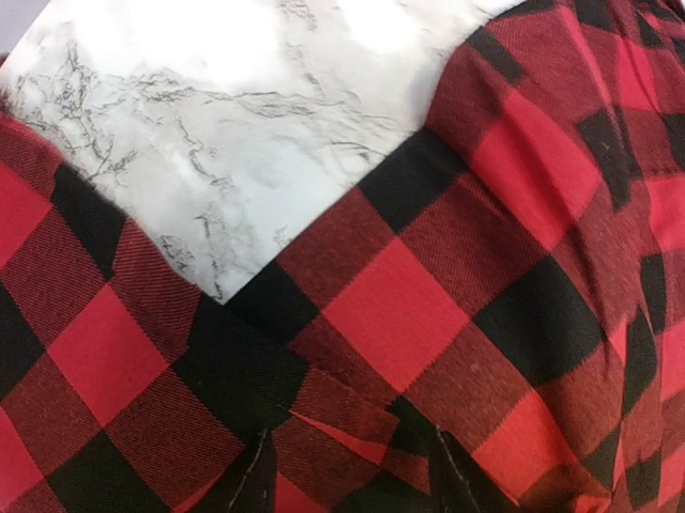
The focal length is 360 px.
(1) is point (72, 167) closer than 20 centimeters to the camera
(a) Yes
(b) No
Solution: (a)
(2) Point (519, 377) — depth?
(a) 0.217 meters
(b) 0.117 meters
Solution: (b)
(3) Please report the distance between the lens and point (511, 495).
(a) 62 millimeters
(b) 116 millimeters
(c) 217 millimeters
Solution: (b)
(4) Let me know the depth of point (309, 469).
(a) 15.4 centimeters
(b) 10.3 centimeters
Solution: (b)
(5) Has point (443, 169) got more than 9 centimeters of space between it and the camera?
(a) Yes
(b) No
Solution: (a)
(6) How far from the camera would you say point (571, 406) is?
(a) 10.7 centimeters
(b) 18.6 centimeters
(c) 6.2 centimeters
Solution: (a)
